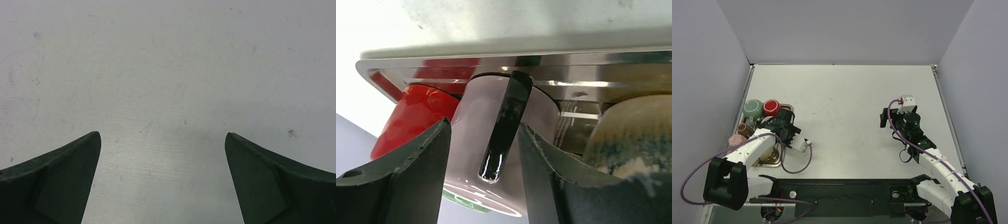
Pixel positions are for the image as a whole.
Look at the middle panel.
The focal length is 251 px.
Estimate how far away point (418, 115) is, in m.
0.24
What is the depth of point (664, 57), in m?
0.12
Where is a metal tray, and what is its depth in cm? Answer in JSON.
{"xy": [607, 59], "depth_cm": 14.2}
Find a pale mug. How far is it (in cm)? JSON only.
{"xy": [470, 110], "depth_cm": 18.3}
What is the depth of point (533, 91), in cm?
18.4
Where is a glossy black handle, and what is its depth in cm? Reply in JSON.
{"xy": [502, 127], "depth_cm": 15.5}
